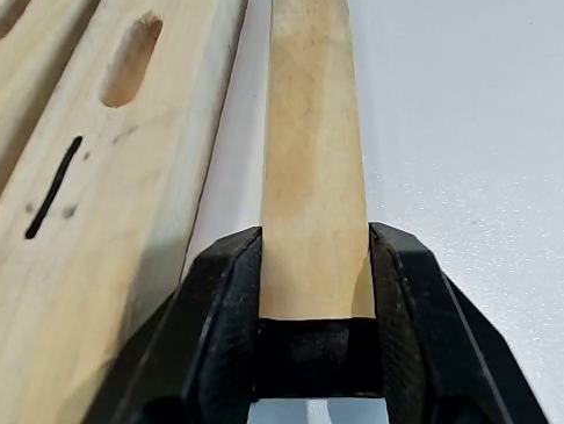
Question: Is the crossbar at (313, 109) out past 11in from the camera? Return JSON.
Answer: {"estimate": false}

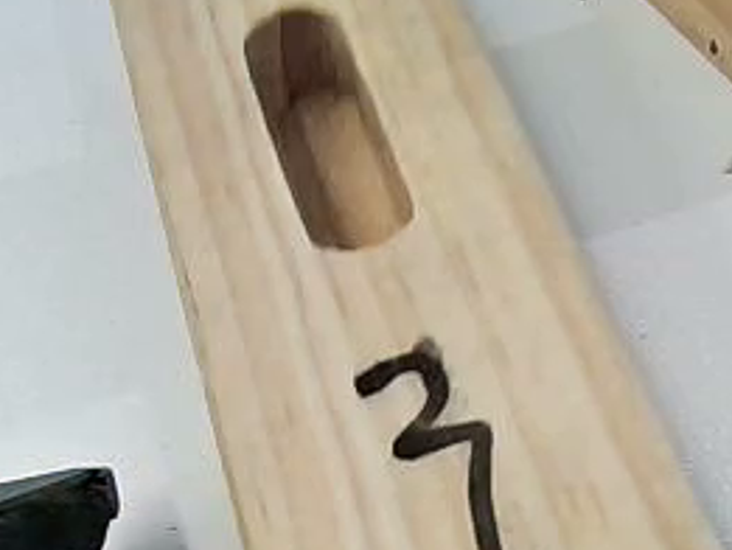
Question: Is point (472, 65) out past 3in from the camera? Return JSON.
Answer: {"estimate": true}

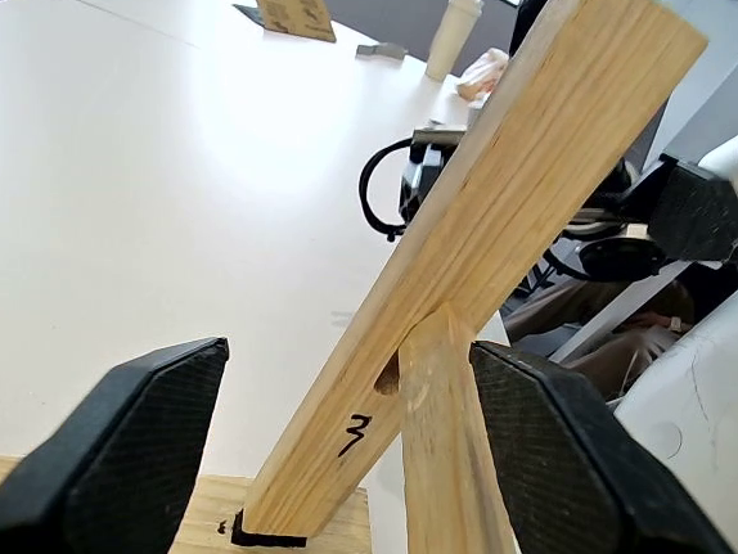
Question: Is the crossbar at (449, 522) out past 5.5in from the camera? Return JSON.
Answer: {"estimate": false}

